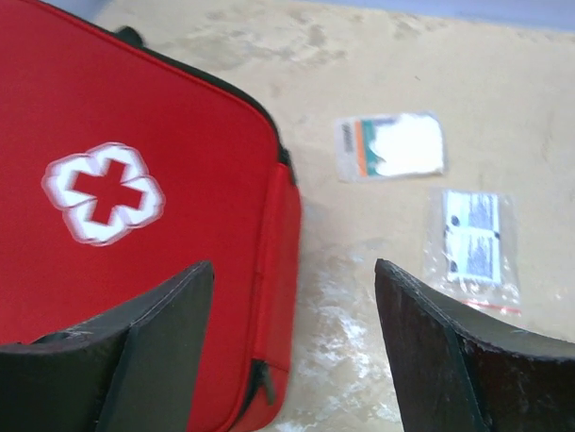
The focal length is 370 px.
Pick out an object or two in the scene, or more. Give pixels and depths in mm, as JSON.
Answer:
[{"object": "white cross", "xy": [102, 192], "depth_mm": 224}, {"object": "kit", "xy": [127, 163], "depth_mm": 238}]

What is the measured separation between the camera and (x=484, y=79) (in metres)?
0.462

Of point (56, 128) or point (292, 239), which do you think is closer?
point (56, 128)

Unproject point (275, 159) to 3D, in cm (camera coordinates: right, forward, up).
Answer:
(-0.9, 30.0, 4.5)

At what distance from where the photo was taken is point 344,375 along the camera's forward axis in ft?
1.073

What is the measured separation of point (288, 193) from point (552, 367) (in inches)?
10.64

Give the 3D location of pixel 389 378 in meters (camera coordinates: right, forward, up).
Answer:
(0.090, 0.320, -0.143)

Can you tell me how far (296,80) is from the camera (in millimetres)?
508

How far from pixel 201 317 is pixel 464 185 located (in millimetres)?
354

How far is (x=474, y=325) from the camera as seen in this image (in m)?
0.081

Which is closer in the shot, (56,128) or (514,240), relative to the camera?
(56,128)

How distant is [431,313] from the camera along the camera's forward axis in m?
0.090

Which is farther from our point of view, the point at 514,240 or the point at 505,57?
the point at 505,57

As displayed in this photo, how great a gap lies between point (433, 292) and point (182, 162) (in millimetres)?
199

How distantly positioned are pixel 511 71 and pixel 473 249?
25.9 centimetres

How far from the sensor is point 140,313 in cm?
9.1

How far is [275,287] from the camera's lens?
0.271m

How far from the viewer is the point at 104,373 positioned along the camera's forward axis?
0.216 ft
